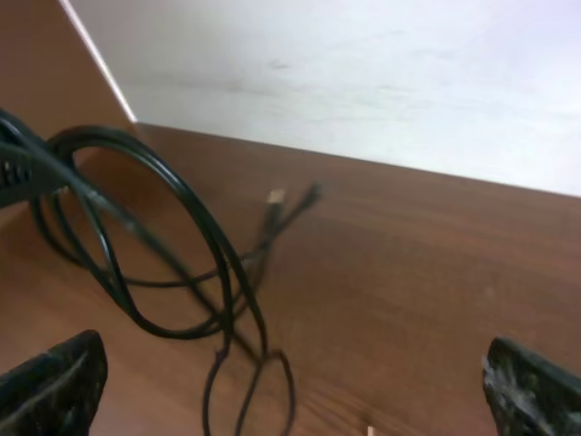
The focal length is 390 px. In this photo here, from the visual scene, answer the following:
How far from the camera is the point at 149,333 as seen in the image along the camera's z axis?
0.540 m

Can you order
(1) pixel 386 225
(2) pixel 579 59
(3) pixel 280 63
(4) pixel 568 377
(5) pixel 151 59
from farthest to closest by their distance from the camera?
(5) pixel 151 59, (3) pixel 280 63, (1) pixel 386 225, (2) pixel 579 59, (4) pixel 568 377

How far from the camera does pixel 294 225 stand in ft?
2.068

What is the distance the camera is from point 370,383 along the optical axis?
0.429 m

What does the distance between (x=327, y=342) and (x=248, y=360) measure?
0.326ft

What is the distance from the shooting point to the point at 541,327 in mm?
426

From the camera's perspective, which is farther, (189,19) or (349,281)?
(189,19)

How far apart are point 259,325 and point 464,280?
0.870ft

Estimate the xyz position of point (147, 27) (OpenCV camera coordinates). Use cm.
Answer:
(-27.5, -36.6, 75.4)

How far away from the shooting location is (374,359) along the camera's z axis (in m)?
0.447

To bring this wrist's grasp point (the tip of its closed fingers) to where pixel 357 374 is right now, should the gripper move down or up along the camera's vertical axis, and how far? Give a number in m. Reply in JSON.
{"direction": "down", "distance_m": 0.141}

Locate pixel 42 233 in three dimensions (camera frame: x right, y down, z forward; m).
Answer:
(-0.462, 0.028, 0.741)

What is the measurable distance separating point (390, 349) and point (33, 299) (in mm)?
575

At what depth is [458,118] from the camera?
549mm

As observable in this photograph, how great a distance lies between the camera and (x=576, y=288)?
0.445 metres

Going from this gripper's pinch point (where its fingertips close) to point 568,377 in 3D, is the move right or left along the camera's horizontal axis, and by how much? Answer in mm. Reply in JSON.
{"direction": "right", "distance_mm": 49}

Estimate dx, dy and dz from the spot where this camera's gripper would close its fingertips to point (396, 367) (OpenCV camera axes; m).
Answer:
(0.116, 0.132, 0.340)

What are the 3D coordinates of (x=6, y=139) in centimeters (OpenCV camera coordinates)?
(-14.7, -4.0, 20.5)

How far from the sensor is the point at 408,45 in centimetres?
51.5

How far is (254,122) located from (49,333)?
1.655 ft

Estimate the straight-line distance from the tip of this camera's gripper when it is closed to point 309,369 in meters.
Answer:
0.389

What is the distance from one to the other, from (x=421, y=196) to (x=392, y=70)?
0.634 ft

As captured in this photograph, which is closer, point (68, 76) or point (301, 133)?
point (301, 133)

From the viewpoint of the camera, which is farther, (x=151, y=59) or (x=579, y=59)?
(x=151, y=59)

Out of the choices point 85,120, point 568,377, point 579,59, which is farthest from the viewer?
point 85,120

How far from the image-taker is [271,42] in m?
0.630

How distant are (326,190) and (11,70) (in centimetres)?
65.7
